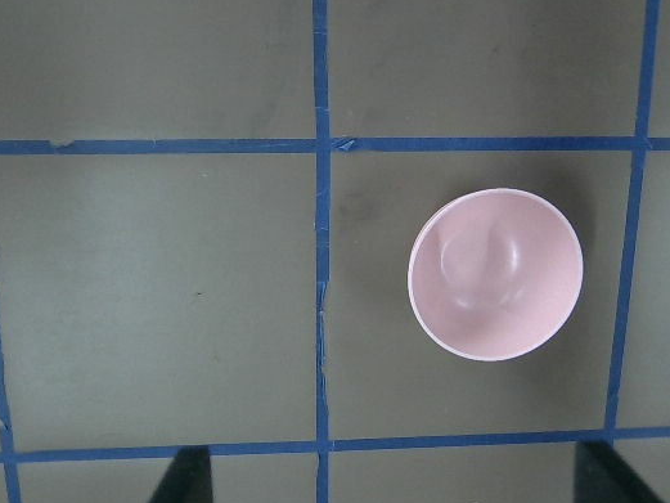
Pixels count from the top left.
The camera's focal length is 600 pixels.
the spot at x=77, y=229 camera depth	429 millimeters.
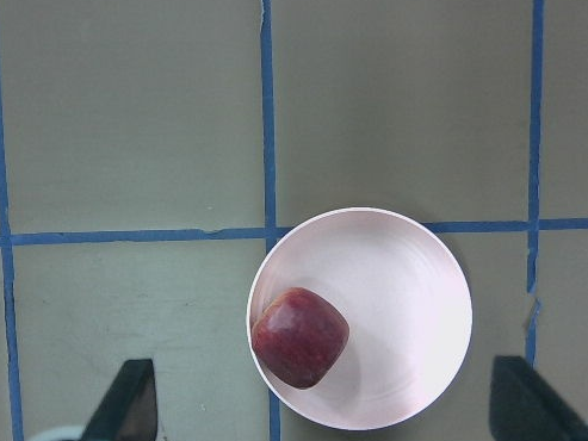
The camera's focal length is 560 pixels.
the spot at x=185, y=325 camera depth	508 millimeters.
